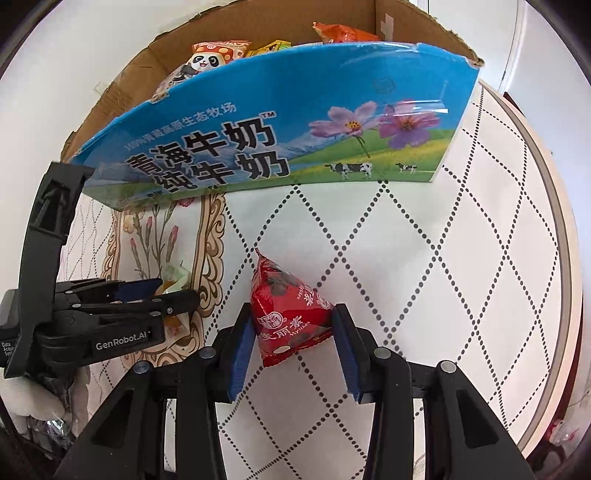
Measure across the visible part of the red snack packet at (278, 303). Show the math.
Actual span: about 3.5 cm
Edges: (251, 310), (319, 294)
Span in pixels = sqrt((319 - 251)^2 + (310 - 294)^2) = 70 px
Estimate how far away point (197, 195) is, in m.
0.194
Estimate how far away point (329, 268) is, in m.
0.150
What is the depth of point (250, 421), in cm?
14.6
